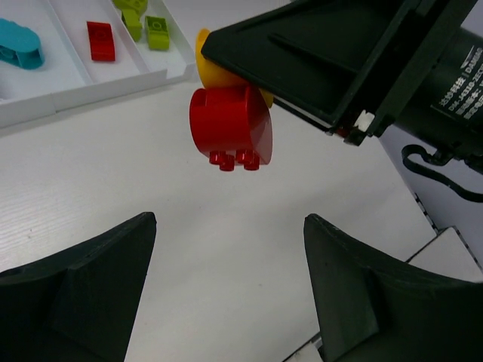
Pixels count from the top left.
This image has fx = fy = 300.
Which side of the single-stud green brick seen at (156, 26), left or right in the image, would need padding to protect it from a sideways knock against the lego seen at (20, 47)? Answer in JSON.

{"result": "left"}

Suppose someone mistakenly exchanged the positions of the lego seen at (20, 47) and the single-stud green brick seen at (156, 26). Would the single-stud green brick seen at (156, 26) end up on the left or right of the lego seen at (20, 47) from this camera's view? Answer in JSON.

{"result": "left"}

